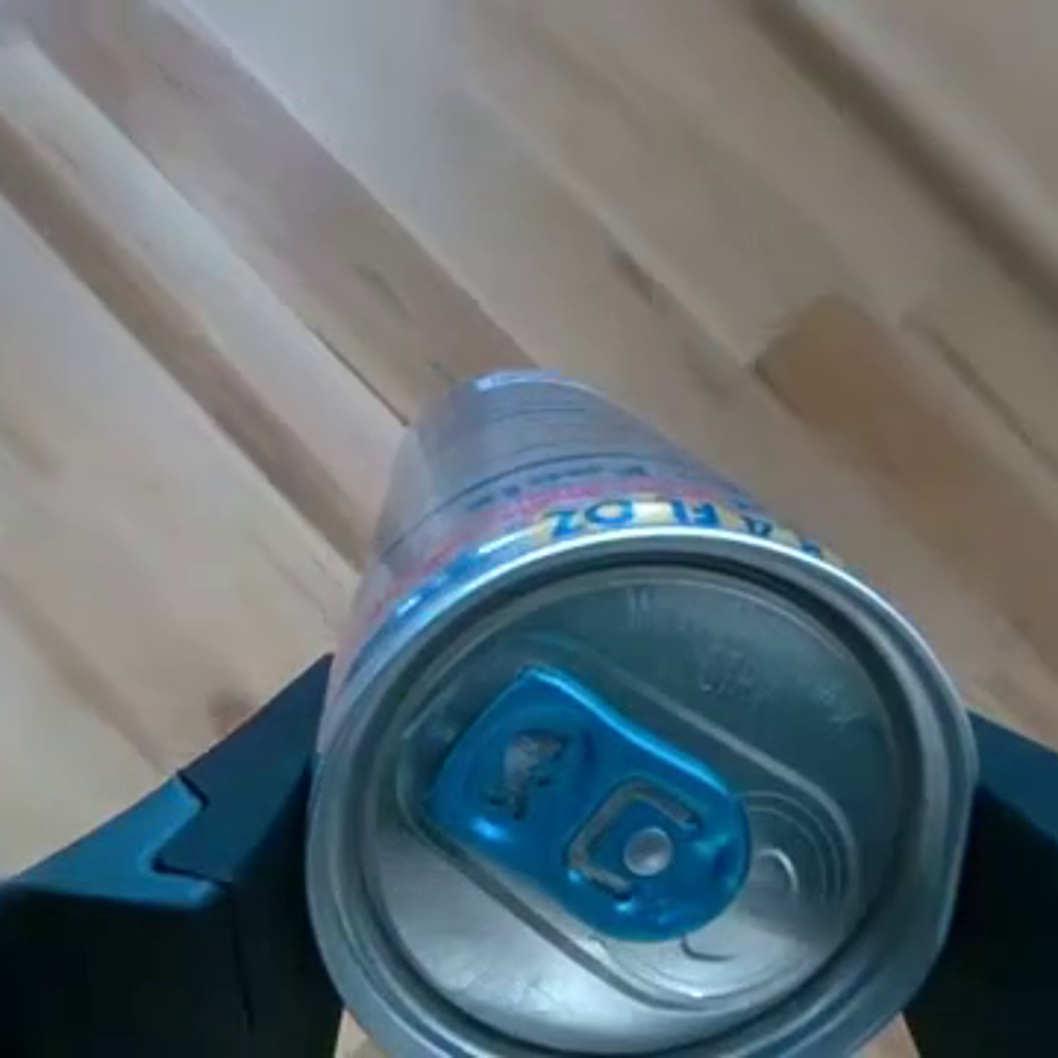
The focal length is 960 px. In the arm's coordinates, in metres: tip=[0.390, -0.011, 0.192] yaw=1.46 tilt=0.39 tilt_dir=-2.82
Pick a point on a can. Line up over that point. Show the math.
Can: at (642, 783)
Going straight down, the gripper lands at: (624, 694)
Gap right in the picture ≈ 0.004 m
Gap up in the picture ≈ -0.001 m
Picture right, in the arm's axes = (cos(yaw), sin(yaw)) = (cos(1.46), sin(1.46)) = (0.111, 0.994)
Picture up, in the arm's axes = (-sin(yaw), cos(yaw)) = (-0.994, 0.111)
Move = gap right * picture right + gap up * picture up = 0.004 * (0.111, 0.994) + (-0.001) * (-0.994, 0.111) = (0.001, 0.004) m
New position = tip + move = (0.390, -0.011) + (0.001, 0.004) = (0.391, -0.007) m
Distance to move = sqrt(0.001^2 + 0.004^2) = 0.004 m
Lined up to begin with (within 0.02 m)? 0.004 < 0.02, so yes
